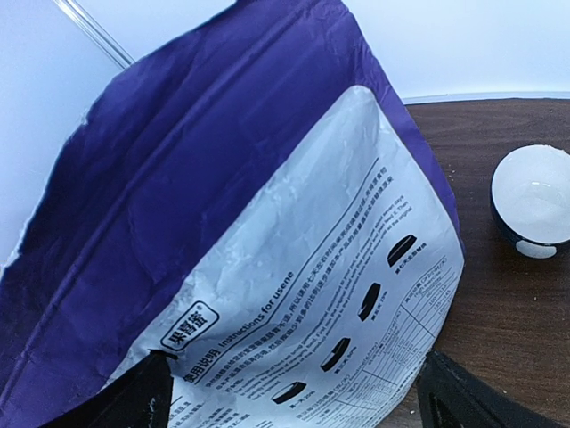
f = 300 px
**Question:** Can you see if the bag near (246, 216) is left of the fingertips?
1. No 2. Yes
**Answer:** 2. Yes

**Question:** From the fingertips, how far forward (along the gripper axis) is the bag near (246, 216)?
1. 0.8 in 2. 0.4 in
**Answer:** 2. 0.4 in

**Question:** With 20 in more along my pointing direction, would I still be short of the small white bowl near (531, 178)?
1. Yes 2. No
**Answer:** 2. No

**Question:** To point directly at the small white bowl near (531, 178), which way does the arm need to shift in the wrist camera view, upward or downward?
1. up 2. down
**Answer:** 1. up

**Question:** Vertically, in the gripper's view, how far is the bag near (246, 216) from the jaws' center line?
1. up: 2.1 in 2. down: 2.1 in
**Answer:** 1. up: 2.1 in

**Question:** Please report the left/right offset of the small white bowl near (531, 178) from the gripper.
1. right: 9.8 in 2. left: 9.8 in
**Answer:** 1. right: 9.8 in

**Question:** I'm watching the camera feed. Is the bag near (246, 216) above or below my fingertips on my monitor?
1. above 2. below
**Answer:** 1. above

